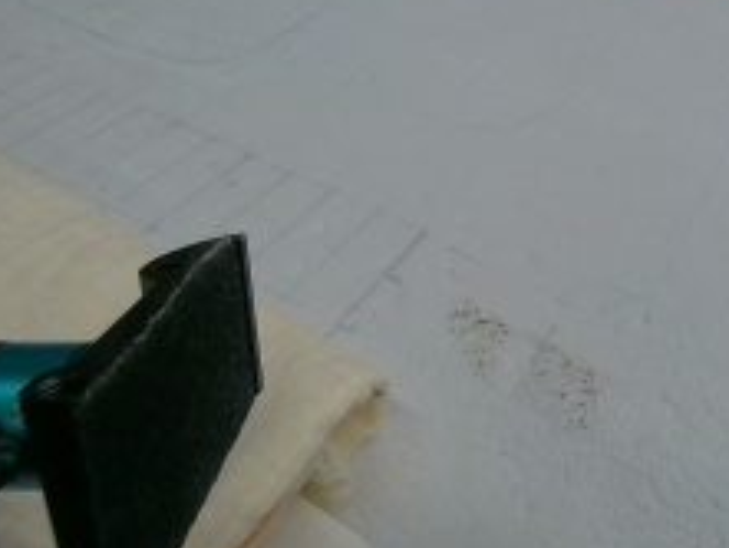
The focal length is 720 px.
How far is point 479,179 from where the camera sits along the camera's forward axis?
258 mm

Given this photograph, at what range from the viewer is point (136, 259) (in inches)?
8.12

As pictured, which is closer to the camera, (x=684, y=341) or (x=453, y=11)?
(x=684, y=341)

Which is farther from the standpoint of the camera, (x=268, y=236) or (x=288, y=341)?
(x=268, y=236)

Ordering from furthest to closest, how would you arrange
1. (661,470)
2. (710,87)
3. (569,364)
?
1. (710,87)
2. (569,364)
3. (661,470)

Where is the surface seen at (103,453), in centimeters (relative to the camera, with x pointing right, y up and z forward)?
(-2.3, -1.6, 6.8)

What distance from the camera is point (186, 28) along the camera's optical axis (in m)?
0.350

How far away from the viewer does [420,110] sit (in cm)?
29.1

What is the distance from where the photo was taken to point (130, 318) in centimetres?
8.0

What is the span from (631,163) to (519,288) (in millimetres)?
82

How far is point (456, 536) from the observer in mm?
166

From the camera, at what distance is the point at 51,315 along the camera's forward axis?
19.0 cm

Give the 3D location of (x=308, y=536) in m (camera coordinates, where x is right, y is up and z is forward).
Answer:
(-0.012, -0.060, 0.169)

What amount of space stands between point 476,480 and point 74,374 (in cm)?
12.6

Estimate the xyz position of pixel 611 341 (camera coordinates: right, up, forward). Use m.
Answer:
(0.072, -0.020, 0.202)

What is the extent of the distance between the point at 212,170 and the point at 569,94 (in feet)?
0.490

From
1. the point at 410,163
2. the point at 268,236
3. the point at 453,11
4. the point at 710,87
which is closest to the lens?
the point at 268,236

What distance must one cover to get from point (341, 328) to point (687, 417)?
0.326 feet

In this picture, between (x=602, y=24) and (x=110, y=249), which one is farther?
(x=602, y=24)

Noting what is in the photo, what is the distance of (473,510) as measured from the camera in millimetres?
170

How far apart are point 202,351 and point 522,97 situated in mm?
238

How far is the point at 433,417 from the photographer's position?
18.9 centimetres

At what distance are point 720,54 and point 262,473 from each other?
29.0 centimetres
